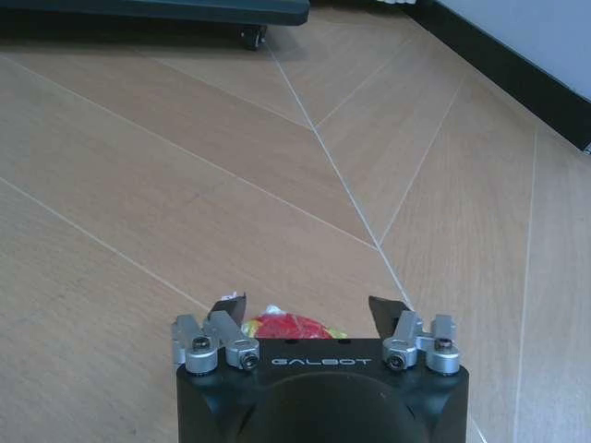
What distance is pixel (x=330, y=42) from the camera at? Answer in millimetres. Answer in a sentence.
The z-distance from the camera to pixel (x=330, y=42) is 687 mm.

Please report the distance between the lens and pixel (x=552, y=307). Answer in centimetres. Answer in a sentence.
Pixel (x=552, y=307) appears at a camera distance of 33.2 cm.

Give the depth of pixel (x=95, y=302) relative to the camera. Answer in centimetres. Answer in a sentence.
Along the camera's viewing axis, pixel (x=95, y=302) is 26.1 cm out.

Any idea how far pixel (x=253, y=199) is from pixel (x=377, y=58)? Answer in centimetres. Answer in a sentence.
Pixel (x=253, y=199) and pixel (x=377, y=58) sit about 47.0 cm from each other.

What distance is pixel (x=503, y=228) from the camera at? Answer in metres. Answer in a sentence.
The estimated depth of pixel (x=503, y=228) from the camera is 0.401 m.

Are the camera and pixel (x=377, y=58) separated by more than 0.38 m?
yes

